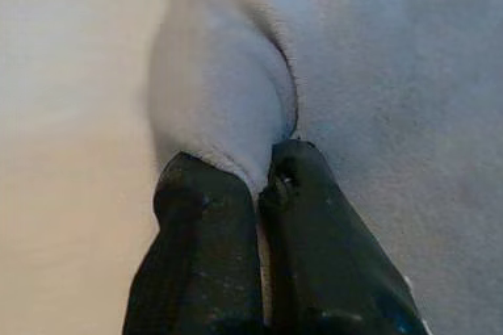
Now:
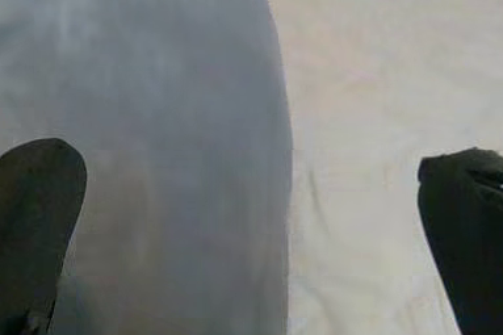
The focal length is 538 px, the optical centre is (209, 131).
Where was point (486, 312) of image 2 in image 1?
on the gripper
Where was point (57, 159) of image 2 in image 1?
on the gripper
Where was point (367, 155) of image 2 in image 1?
hidden
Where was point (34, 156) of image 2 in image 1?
on the gripper
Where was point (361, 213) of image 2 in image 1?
hidden
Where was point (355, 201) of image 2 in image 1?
hidden
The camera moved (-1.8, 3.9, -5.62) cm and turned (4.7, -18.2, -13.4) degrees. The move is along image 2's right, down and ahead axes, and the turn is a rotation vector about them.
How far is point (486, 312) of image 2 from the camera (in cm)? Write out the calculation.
In image 1: it moves with the camera, so can't triangulate
Estimated depth ≈ 8.0 cm
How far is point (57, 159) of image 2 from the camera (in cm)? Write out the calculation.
In image 1: it moves with the camera, so can't triangulate
Estimated depth ≈ 9.1 cm
